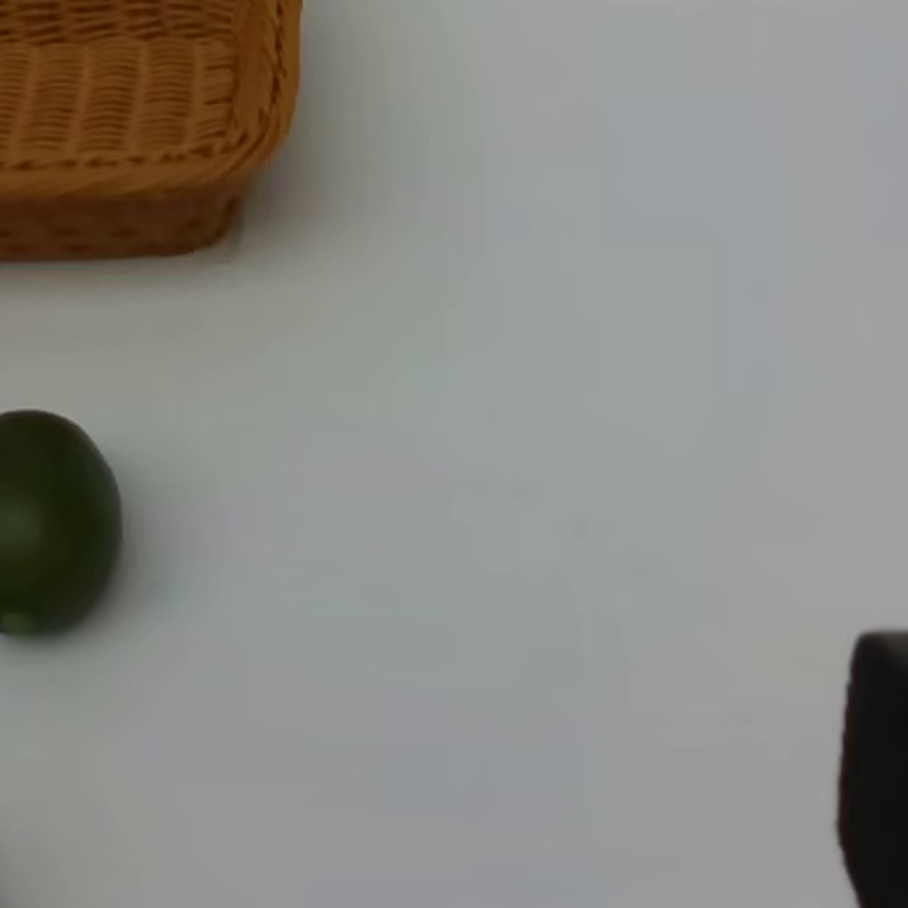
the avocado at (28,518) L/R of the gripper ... left
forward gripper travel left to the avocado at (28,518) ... 26.2 centimeters
